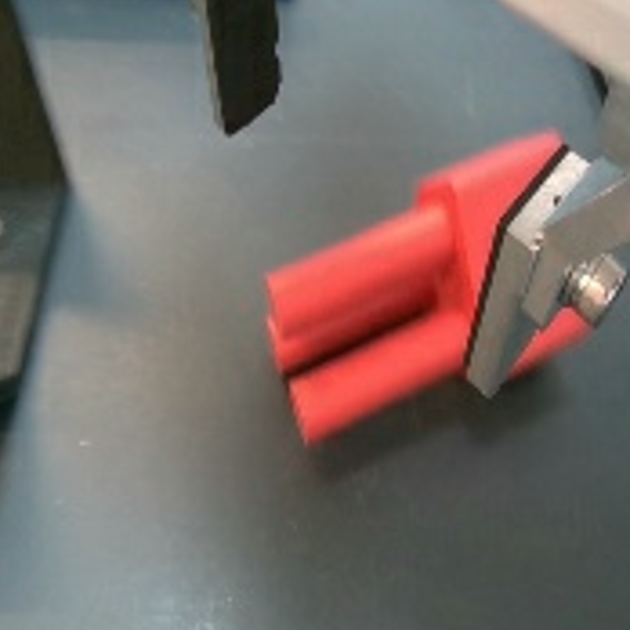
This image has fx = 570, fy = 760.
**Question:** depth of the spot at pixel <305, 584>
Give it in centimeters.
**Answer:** 17.0

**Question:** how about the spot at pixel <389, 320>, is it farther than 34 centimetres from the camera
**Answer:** No

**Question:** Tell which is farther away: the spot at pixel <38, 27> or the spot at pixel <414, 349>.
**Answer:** spot at pixel <38, 27>

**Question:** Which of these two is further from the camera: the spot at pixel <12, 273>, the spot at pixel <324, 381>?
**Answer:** spot at pixel <12, 273>

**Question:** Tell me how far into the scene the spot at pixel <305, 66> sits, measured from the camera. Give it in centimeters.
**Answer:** 28.6

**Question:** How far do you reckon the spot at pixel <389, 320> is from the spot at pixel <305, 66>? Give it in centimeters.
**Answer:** 13.0

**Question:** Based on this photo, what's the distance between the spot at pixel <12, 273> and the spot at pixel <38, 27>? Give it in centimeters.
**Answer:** 13.2

